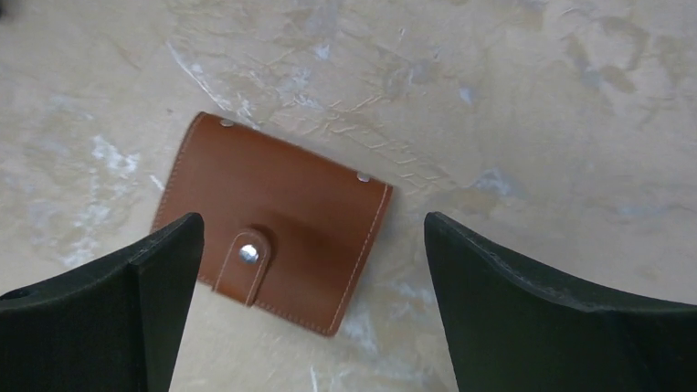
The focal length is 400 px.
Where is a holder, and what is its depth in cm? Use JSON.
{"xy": [275, 217], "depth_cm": 18.6}
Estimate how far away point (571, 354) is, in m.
0.064
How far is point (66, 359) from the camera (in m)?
0.069
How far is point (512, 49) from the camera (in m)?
0.194
